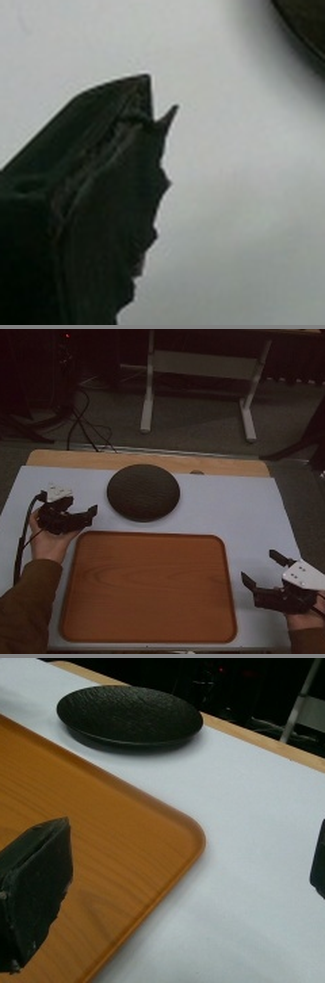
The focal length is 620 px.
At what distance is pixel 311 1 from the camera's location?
23.4cm

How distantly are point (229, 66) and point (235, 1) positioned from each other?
0.126 ft

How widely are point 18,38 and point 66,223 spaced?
19.7 cm

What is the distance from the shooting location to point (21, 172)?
3.03 inches

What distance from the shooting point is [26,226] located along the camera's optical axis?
0.239 ft

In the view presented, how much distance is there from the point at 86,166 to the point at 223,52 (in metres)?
0.174

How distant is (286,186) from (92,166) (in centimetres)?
13.8

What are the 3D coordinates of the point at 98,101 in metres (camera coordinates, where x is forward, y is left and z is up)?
(0.094, 0.009, 0.009)

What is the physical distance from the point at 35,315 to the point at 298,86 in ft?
0.577

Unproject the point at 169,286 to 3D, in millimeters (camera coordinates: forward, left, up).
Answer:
(194, -3, -37)

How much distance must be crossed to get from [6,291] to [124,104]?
3.1cm

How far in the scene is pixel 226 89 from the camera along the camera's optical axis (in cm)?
23.5

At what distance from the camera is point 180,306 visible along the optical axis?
190mm

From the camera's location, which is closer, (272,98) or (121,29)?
(272,98)

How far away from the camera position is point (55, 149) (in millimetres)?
82

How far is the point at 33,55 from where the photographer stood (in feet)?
0.827

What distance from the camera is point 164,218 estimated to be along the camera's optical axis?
20.7 centimetres

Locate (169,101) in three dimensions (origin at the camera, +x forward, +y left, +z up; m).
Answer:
(0.234, -0.003, 0.023)

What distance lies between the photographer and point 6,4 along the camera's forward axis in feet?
0.884
